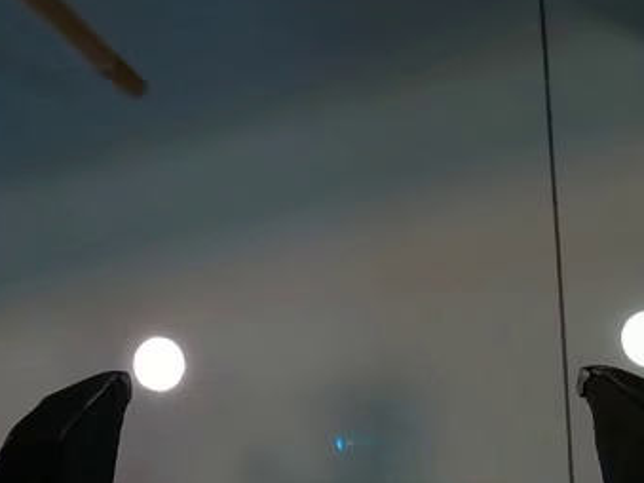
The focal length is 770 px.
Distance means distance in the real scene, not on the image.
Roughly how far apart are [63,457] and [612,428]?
0.07 metres

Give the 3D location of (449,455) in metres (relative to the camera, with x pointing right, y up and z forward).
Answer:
(0.108, -0.182, 0.647)

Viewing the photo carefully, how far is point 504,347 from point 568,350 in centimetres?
5.3

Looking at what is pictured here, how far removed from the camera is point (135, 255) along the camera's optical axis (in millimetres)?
761

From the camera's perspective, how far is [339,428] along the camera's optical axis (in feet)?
2.19

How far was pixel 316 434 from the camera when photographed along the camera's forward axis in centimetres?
67.0

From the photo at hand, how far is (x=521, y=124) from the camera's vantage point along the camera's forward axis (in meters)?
0.69

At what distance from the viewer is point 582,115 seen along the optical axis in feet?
2.22

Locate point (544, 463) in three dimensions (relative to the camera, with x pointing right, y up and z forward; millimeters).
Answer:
(184, -184, 633)

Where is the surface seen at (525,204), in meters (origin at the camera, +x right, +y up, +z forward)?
(0.175, 0.032, 0.674)

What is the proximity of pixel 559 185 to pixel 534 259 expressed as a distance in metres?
0.07

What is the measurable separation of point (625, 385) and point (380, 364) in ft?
1.90

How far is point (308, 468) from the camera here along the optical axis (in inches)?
26.19

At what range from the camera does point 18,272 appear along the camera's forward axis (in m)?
0.77

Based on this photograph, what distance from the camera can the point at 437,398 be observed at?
0.66m

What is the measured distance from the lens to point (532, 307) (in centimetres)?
65.7

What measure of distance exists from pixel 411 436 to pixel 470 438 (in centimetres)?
5.0
